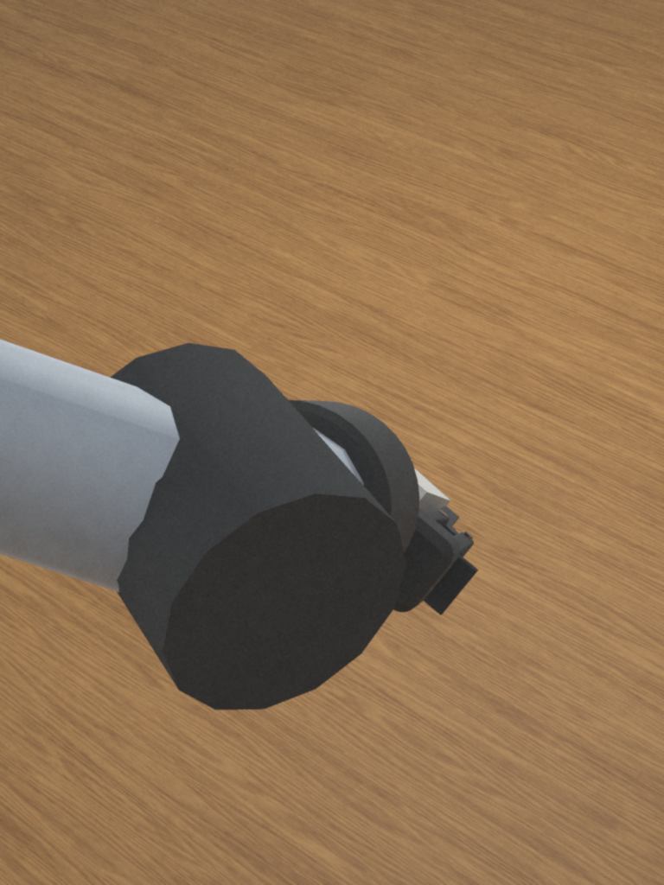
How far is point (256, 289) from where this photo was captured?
2.770 meters

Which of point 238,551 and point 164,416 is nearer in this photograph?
point 238,551

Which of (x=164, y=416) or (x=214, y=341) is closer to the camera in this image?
(x=164, y=416)

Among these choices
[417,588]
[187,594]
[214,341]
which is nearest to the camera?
[187,594]

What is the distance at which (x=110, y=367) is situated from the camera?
2571 mm

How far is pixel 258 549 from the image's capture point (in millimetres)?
422

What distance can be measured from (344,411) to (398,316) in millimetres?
2164

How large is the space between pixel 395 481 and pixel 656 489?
184.5 centimetres

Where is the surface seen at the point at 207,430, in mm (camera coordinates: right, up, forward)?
(-35, 3, 443)

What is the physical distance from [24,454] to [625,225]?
2.657 metres

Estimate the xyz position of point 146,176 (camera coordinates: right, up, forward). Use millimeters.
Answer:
(-368, 527, 3108)

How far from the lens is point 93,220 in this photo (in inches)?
116.64

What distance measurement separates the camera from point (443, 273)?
9.262ft

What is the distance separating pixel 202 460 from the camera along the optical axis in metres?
0.435

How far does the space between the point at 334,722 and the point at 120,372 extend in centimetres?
152.8

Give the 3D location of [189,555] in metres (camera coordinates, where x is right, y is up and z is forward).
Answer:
(-0.038, -0.030, 0.417)

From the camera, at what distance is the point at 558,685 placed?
200.7cm

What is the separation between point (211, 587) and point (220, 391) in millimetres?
66

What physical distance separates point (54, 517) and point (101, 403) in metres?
0.035

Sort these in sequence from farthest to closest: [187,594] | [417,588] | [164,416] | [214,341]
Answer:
1. [214,341]
2. [417,588]
3. [164,416]
4. [187,594]

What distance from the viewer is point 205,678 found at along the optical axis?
1.443 feet

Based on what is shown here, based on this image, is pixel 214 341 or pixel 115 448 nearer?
pixel 115 448

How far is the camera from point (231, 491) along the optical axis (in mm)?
423
